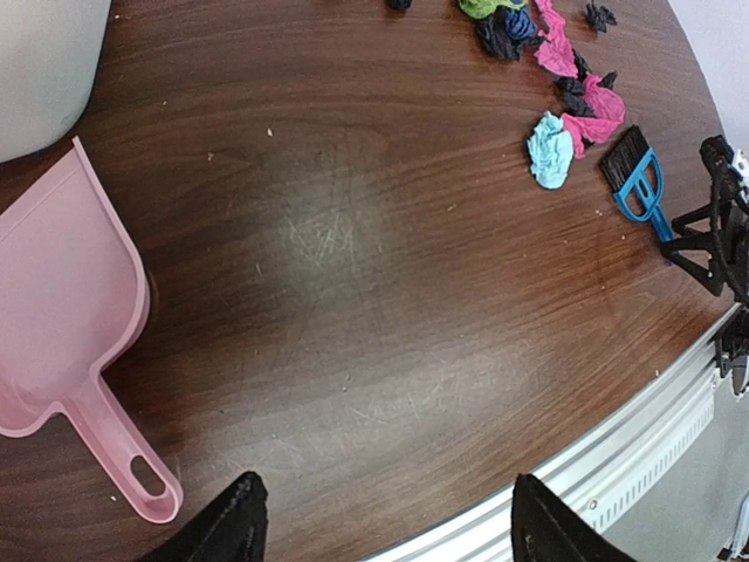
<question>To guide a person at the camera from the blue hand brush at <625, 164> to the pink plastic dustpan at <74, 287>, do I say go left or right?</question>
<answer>left</answer>
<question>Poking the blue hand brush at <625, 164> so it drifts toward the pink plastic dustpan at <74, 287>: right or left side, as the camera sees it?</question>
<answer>right</answer>
